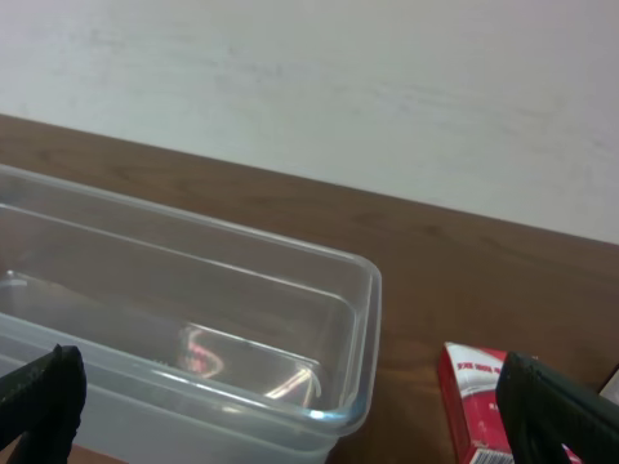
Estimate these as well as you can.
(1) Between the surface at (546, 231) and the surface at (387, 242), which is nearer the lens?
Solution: The surface at (387, 242)
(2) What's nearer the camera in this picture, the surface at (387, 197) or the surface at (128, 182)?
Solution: The surface at (128, 182)
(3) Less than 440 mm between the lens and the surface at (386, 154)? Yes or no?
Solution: No
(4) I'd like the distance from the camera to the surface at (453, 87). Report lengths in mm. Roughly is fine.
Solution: 528 mm
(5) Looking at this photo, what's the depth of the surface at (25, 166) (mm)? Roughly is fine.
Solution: 512 mm
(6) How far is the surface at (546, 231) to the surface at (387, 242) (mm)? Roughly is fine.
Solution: 261 mm
